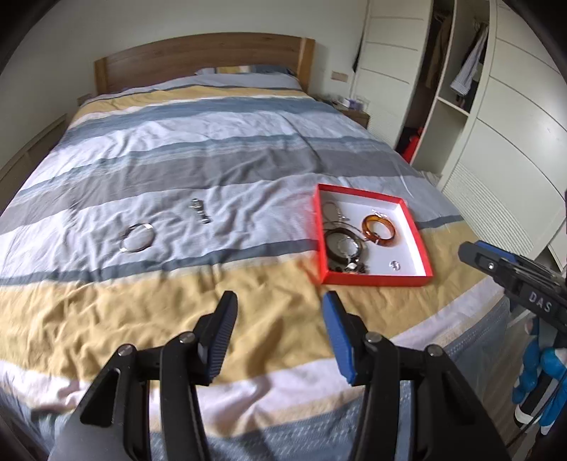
**depth of pixel <339, 394>
Measure in cm. Number only.**
20.6

**Report the depth value at pixel <386, 211>. Measure in cm. Number only.**
45.1

**Pixel <386, 211> to pixel <301, 183>, how far? Measure in cm. Number only.**
20.5

**How far does pixel <193, 316> sit from pixel <110, 270>? Measure in cm. Number only.**
17.3

